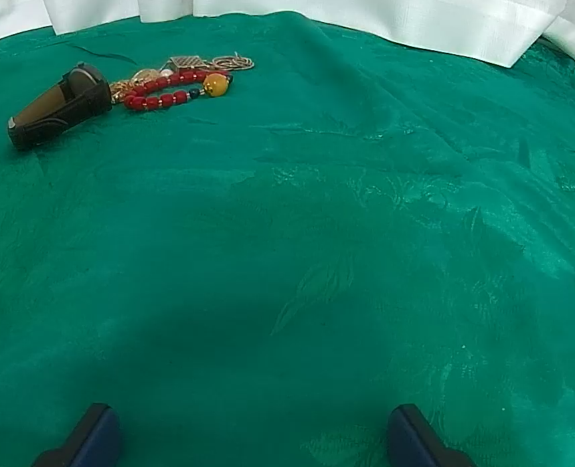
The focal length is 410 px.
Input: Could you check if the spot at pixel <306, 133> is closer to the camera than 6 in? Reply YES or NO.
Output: NO
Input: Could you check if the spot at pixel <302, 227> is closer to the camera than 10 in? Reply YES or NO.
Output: YES
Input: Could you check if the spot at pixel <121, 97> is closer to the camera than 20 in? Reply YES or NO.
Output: YES
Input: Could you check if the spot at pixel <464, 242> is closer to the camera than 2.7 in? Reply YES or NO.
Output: NO
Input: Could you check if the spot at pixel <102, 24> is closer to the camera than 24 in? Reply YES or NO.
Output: YES
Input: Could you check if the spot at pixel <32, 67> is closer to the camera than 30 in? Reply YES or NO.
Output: YES
